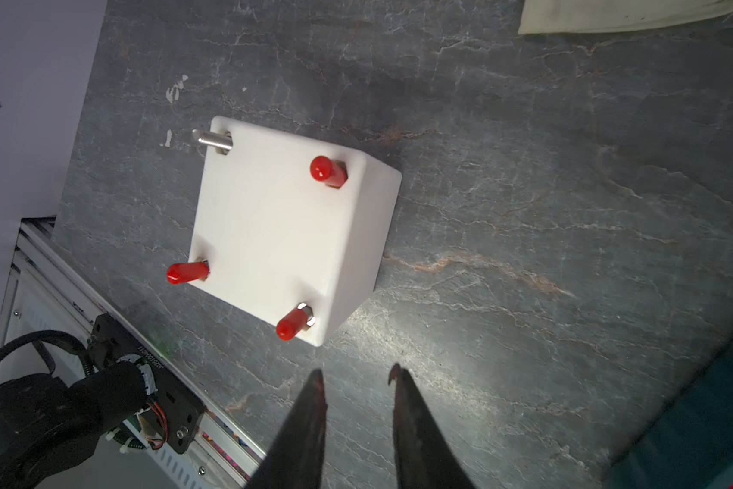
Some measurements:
Judging by eye, the white box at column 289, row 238 is 17.1 cm from the camera.
With the gripper as reference, the white box sits to the left.
In the wrist camera image, the vertical offset of the white box from the gripper's pointing line is 0.4 cm up.
